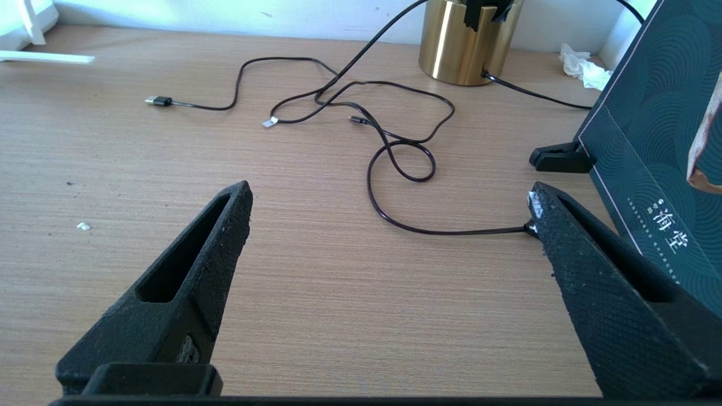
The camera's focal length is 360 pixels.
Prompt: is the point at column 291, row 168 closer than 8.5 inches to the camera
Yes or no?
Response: no

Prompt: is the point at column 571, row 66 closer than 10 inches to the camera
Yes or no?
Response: no

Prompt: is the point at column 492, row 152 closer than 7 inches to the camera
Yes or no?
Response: no

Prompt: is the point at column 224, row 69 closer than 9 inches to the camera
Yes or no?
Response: no

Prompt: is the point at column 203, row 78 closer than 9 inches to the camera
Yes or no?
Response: no

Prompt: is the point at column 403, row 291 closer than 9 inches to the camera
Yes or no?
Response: no

